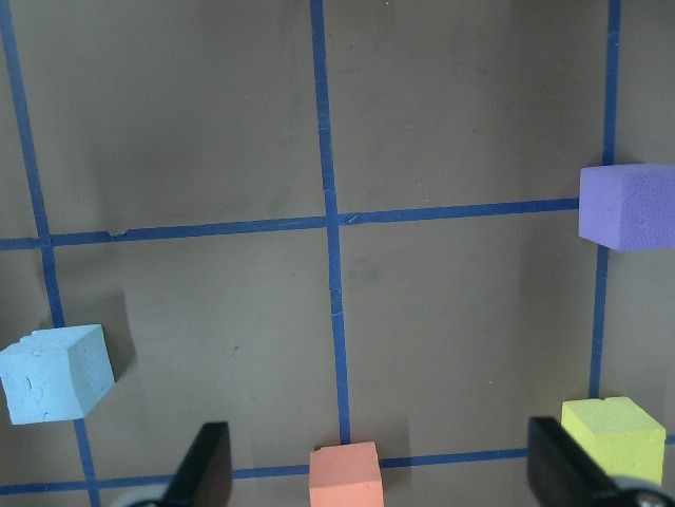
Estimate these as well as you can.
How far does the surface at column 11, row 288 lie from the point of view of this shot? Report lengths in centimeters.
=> ~42.5 centimetres
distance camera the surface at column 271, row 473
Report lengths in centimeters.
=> ~47.0 centimetres
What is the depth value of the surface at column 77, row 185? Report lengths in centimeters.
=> ~40.8 centimetres
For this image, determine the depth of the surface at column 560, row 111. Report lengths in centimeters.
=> ~40.6 centimetres
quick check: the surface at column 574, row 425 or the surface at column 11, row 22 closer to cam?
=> the surface at column 11, row 22
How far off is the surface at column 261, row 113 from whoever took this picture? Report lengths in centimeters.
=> ~40.0 centimetres
